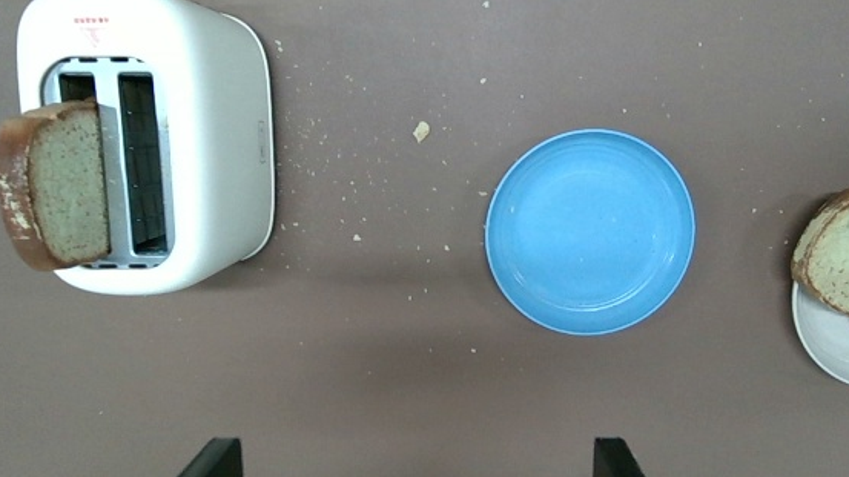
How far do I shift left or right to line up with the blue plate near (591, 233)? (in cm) right: 14.0
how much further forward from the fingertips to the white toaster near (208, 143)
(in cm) 27.2
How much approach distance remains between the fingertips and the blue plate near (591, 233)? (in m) 0.419
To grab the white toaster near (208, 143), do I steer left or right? left
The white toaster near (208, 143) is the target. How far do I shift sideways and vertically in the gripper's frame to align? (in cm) left: 17.0, up: 9.8
